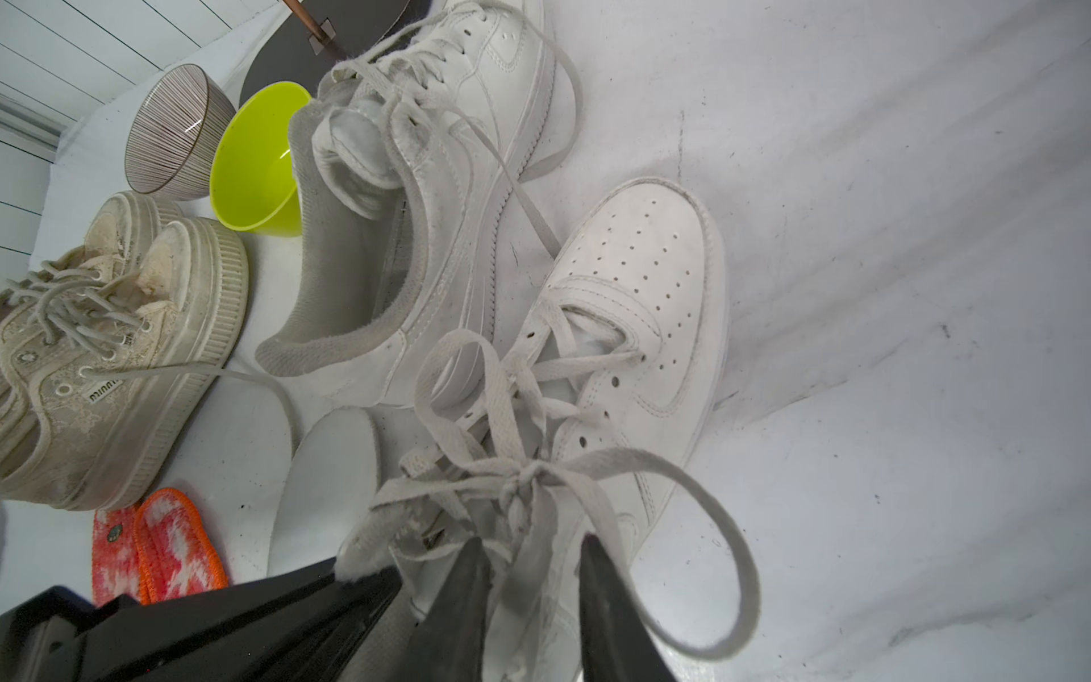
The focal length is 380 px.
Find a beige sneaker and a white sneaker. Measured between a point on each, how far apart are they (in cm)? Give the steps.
Beige sneaker: at (92, 420), depth ≈ 28.7 cm
White sneaker: at (604, 379), depth ≈ 15.0 cm
Difference across the image ≈ 36.2 cm
Depth difference = 28.7 − 15.0 = 13.7 cm
Distance = √(difference across the image² + depth difference²) = √(36.2² + 13.7²) = 38.7 cm
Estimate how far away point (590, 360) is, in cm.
15.0
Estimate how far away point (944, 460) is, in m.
0.163
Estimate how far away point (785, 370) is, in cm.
18.9
